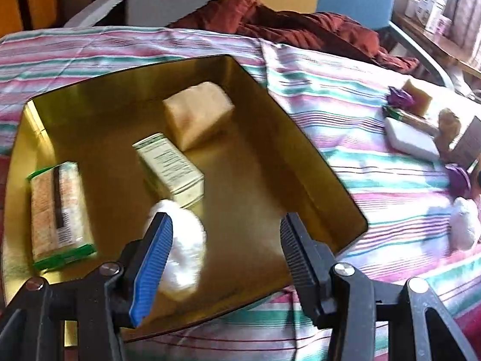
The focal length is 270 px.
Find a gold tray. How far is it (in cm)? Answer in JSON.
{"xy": [322, 166], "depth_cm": 22.7}
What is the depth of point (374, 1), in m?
0.878
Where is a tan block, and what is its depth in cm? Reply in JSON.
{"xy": [198, 114], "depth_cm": 27.8}
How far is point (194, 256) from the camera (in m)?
0.180
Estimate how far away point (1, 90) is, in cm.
34.9
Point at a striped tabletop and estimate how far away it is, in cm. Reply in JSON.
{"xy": [373, 179], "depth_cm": 28.3}
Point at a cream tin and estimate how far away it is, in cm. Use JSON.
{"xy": [170, 170], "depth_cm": 22.5}
